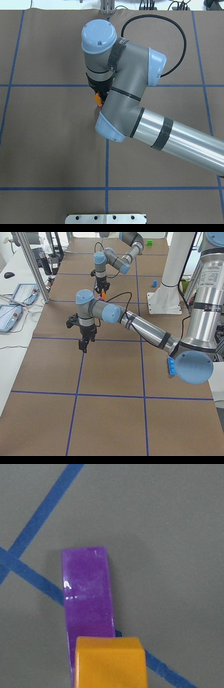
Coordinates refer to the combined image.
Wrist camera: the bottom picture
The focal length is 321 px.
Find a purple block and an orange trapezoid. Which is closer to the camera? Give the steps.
Purple block: at (87, 594), depth ~ 20.6 cm
Orange trapezoid: at (110, 680), depth ~ 14.2 cm
Comparison: 14.2 < 20.6
Answer: orange trapezoid
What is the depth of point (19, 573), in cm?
23.6
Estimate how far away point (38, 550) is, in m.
0.235
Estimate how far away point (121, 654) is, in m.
0.145
